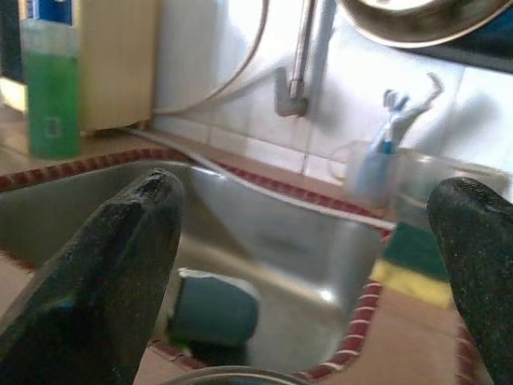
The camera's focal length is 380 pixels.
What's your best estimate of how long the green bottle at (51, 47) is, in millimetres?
That's around 167 millimetres.
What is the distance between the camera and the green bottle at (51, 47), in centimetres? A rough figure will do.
The camera is 45 centimetres from the green bottle at (51, 47).
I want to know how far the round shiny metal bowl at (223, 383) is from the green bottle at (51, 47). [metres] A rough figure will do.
About 0.44 metres.
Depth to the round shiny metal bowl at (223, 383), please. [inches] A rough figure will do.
Close to 7 inches.
